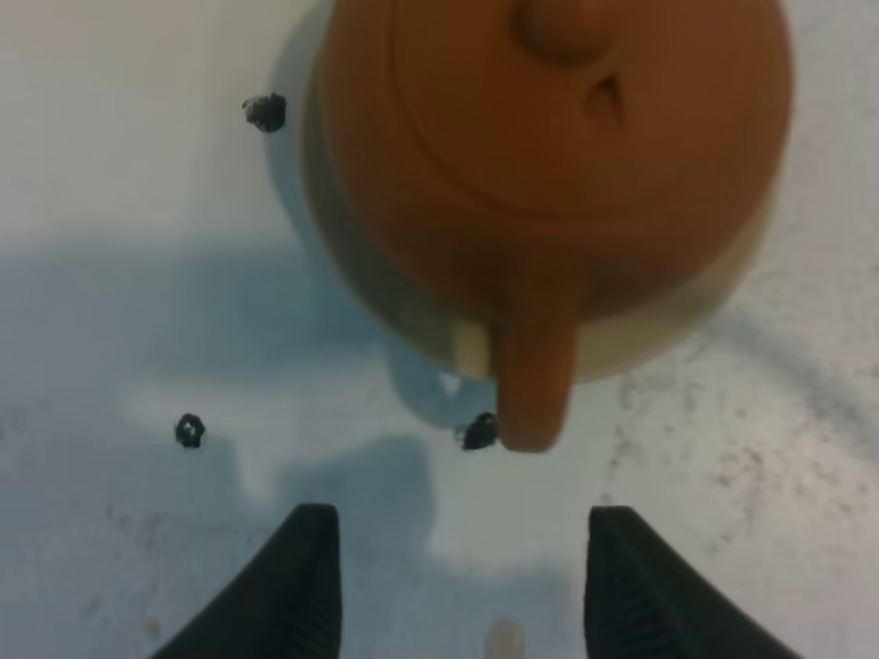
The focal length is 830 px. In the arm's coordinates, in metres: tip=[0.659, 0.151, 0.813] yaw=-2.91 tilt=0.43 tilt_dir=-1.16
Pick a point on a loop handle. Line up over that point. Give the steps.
Loop handle: pixel (534, 372)
Going straight down, the gripper lands at: (484, 471)
Offset right in the image ≈ 0.011 m
Offset up in the image ≈ 0.024 m
Image right, in the arm's axes = (cos(yaw), sin(yaw)) = (cos(-2.91), sin(-2.91)) = (-0.973, -0.230)
Image up, in the arm's axes = (-sin(yaw), cos(yaw)) = (0.230, -0.973)
Move = offset right × image right + offset up × image up = 0.011 × (-0.973, -0.230) + 0.024 × (0.230, -0.973) = (-0.005, -0.026) m
Target = tip + move = (0.659, 0.151) + (-0.005, -0.026) = (0.654, 0.125) m
Distance to move = √((-0.005)² + (-0.026)²) = 0.026 m
Already lined up (within 0.02 m)? 0.026 ≥ 0.02, so no
